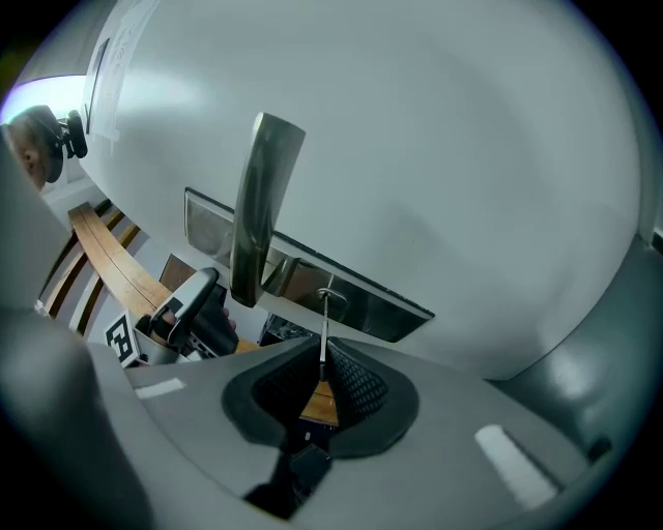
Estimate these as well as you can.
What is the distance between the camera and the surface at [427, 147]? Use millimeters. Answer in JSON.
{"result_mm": 89}

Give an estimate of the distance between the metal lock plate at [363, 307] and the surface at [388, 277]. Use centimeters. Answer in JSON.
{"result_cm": 4.6}

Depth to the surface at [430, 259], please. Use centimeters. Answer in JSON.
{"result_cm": 13.6}

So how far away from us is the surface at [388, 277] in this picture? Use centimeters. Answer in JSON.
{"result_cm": 15.4}

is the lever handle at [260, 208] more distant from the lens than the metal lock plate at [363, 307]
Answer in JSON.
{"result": false}

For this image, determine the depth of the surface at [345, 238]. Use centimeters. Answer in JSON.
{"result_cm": 13.9}

